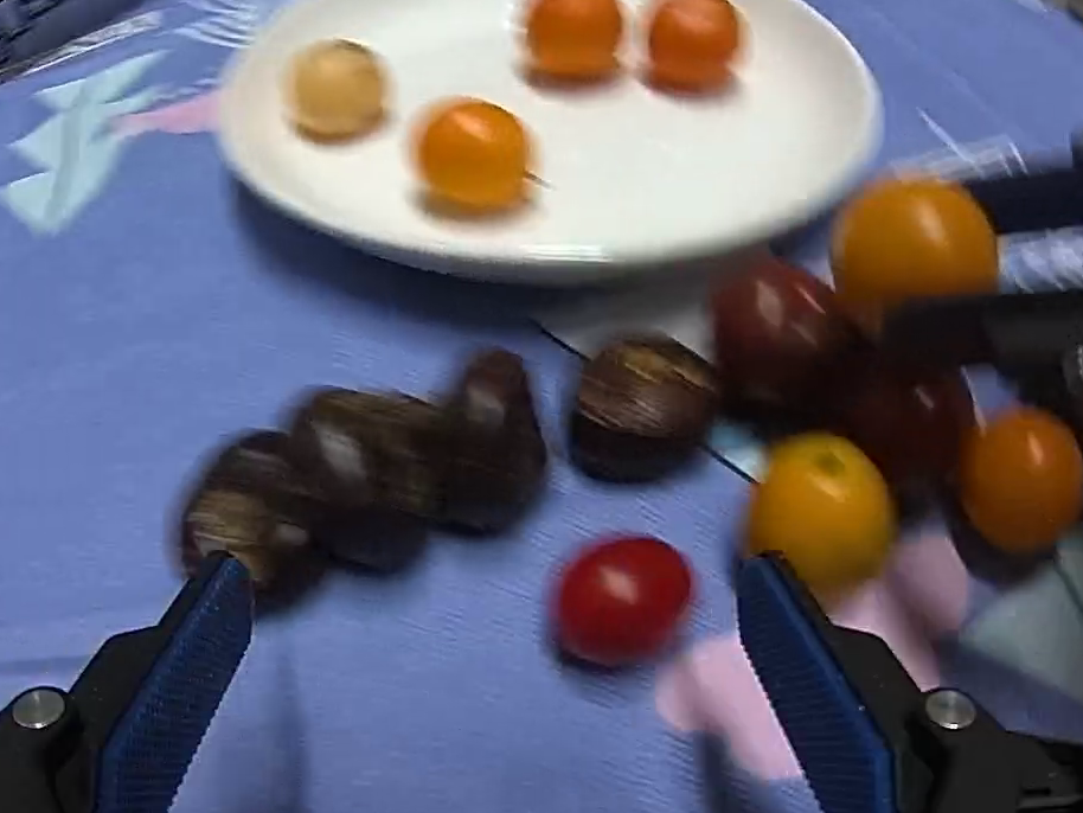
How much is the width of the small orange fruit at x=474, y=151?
I'd say 36 millimeters.
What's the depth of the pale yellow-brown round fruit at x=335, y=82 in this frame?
The camera is 251 millimeters from the pale yellow-brown round fruit at x=335, y=82.
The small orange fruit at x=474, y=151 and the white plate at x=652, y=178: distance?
The distance is about 67 millimeters.
